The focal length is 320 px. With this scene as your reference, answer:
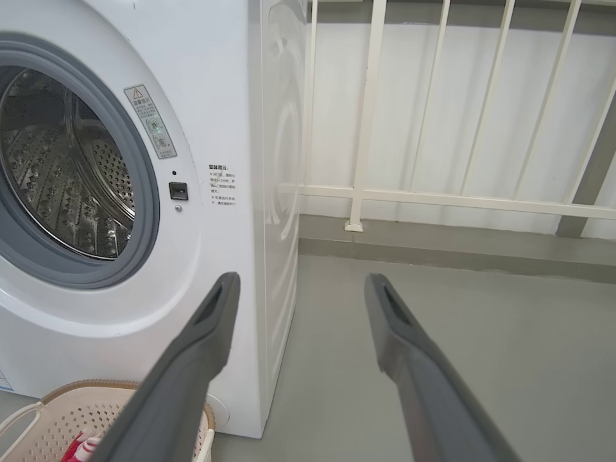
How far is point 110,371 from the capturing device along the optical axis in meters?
0.495

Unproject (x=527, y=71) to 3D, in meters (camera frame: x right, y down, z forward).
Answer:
(0.782, -0.568, 1.181)

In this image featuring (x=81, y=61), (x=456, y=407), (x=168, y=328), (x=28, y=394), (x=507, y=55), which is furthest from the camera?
(x=507, y=55)

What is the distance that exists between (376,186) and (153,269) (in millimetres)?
1076

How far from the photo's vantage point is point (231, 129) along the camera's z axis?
1.095 ft

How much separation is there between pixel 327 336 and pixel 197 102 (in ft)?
2.209

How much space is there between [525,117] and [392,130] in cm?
48.7

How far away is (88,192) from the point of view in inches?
29.08

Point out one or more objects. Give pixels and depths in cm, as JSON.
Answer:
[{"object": "white railing", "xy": [459, 199], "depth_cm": 128.0}]

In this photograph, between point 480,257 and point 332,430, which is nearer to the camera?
point 332,430

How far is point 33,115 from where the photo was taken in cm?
58.4

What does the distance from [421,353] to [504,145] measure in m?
1.433

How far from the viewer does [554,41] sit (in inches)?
45.17

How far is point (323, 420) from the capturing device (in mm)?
596

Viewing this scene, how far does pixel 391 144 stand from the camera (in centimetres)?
129.4

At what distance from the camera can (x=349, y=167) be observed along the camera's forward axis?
1.320 metres

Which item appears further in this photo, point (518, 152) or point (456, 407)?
point (518, 152)

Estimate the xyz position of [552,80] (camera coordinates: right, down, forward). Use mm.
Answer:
(815, -503, 1103)
